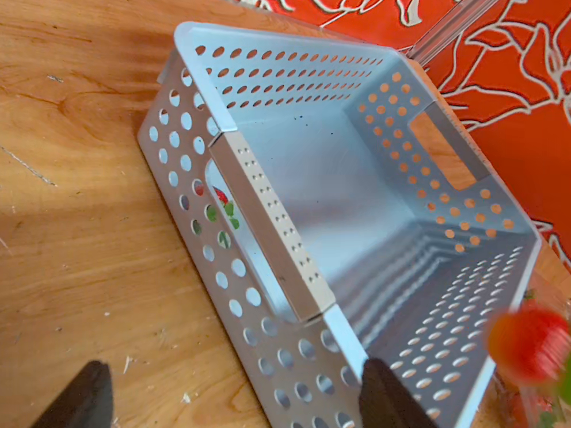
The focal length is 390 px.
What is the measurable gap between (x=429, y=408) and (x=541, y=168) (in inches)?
25.45

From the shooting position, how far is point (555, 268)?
61.1cm

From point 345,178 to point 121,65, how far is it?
21.5 cm

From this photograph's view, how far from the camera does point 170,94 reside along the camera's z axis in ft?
0.634

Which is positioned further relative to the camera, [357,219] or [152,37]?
[357,219]

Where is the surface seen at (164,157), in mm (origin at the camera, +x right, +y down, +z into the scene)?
(-71, -31, 216)

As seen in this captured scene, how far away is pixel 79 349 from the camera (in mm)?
167

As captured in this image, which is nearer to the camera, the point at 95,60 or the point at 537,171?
the point at 95,60

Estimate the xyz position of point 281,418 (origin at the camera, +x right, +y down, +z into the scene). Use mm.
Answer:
(-4, 91, 203)

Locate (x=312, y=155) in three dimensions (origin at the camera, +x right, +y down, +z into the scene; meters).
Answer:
(0.023, -0.052, 0.350)

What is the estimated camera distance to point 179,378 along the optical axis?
0.629ft

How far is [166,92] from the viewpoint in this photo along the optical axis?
196 millimetres

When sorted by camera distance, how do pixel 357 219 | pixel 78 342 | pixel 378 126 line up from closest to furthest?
pixel 78 342 → pixel 357 219 → pixel 378 126

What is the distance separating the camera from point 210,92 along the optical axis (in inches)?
6.63

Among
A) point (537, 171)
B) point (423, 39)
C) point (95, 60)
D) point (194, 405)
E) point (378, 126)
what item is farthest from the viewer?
point (423, 39)

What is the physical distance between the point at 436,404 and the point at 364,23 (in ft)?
1.862

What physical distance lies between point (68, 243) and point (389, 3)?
60.0 cm

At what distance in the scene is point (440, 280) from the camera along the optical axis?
361mm

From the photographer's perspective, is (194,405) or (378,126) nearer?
(194,405)

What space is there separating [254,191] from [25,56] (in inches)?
6.73

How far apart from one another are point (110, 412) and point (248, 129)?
238 mm

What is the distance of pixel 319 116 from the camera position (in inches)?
15.41

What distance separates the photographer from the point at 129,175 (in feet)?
0.722
